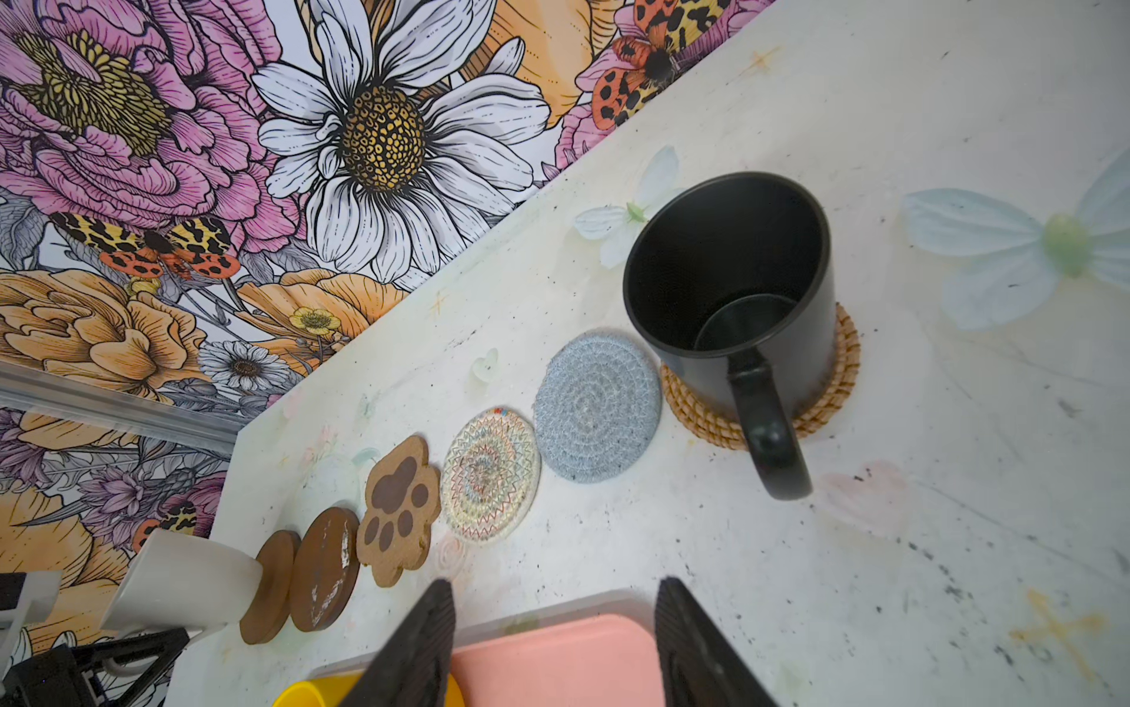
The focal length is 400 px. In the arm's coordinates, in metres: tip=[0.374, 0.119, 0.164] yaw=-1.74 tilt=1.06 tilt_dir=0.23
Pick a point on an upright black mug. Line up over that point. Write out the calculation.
Upright black mug: at (728, 287)
Where the gripper would land: (720, 592)
Gap right in the picture ≈ 0.041 m
Gap up in the picture ≈ 0.149 m
Picture right, in the arm's axes = (cos(yaw), sin(yaw)) = (cos(-1.74), sin(-1.74)) = (-0.168, -0.986)
Picture up, in the arm's axes = (-sin(yaw), cos(yaw)) = (0.986, -0.168)
Move = gap right × picture right + gap up × picture up = 0.041 × (-0.168, -0.986) + 0.149 × (0.986, -0.168) = (0.140, -0.065) m
Target = tip + move = (0.374, 0.119) + (0.140, -0.065) = (0.514, 0.054) m
Length of the move = √(0.140² + (-0.065)²) = 0.154 m
Already lined up (within 0.02 m)? 0.154 ≥ 0.02, so no
